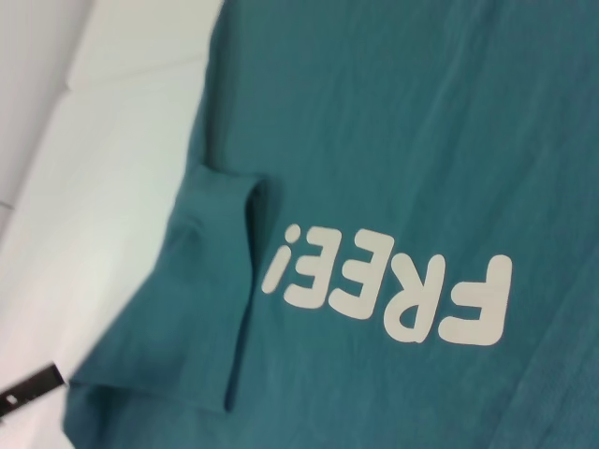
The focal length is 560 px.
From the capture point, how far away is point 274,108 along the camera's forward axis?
0.459m

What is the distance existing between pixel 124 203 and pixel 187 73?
0.146 meters

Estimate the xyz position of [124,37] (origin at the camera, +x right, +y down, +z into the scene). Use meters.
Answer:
(-0.223, -0.234, 0.708)

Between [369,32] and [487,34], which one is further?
[369,32]

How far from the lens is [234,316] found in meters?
0.406

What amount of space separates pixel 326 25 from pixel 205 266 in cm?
21.3

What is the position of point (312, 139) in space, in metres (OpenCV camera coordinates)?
(0.005, -0.064, 0.418)

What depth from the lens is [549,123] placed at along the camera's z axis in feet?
0.985

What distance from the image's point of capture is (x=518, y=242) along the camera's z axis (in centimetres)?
28.9

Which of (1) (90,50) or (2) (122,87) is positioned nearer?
(2) (122,87)

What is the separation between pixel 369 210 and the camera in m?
0.361

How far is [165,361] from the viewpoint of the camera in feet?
1.424

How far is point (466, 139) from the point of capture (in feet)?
1.084

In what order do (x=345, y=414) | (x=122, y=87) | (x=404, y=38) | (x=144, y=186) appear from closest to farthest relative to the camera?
(x=345, y=414), (x=404, y=38), (x=144, y=186), (x=122, y=87)

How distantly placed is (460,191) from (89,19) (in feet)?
2.244

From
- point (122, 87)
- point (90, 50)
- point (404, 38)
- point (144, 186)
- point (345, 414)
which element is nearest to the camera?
point (345, 414)

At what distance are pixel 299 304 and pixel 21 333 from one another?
0.408 m

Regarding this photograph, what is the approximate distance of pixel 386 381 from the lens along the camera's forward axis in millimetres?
313

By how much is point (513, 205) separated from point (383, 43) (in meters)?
0.168

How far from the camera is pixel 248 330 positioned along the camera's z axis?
1.292ft

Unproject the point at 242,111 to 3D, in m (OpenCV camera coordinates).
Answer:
(-0.053, -0.099, 0.486)

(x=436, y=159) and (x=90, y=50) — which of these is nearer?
(x=436, y=159)

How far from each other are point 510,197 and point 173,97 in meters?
0.387
